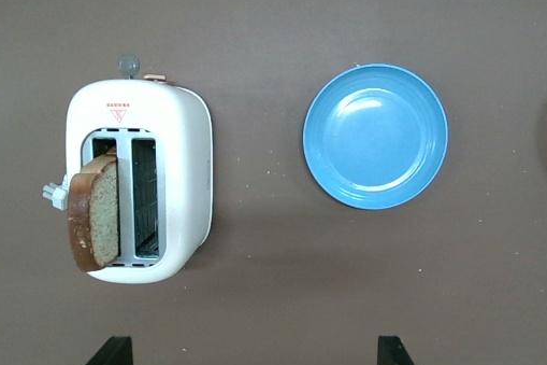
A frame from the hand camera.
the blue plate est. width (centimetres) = 19.7
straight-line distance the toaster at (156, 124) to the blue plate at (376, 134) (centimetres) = 30.6
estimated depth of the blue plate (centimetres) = 58.6
